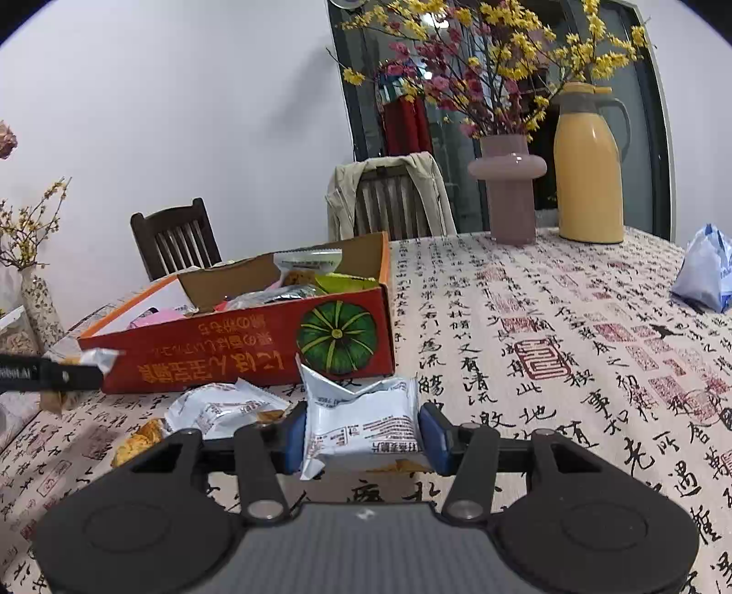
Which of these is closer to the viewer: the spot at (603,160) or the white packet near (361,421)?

white packet near (361,421)

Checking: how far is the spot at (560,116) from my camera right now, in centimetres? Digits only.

46.9

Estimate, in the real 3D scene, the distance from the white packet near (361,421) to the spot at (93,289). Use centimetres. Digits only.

95.3

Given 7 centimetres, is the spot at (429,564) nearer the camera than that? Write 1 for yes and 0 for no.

1

